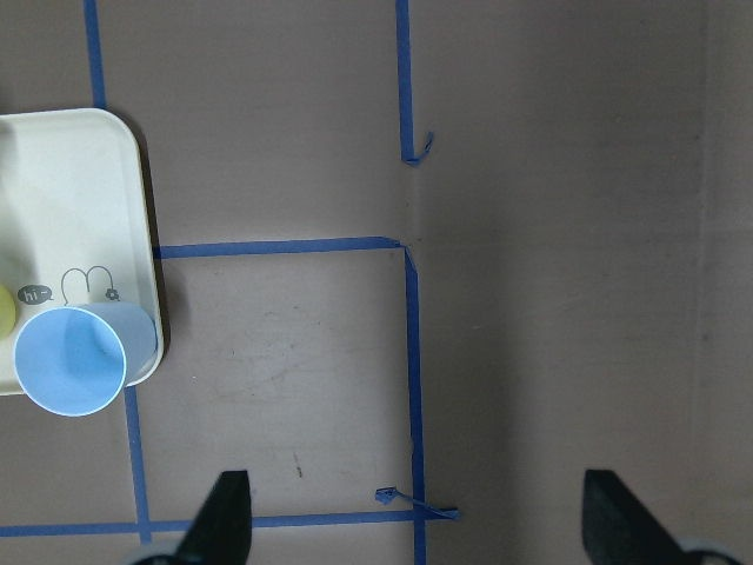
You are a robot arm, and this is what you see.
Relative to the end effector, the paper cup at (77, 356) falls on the left.
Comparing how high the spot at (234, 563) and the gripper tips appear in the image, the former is lower.
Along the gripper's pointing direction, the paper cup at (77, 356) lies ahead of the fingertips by 0.264 m.
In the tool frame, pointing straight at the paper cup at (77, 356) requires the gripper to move down.
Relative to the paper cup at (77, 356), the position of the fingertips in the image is lower.
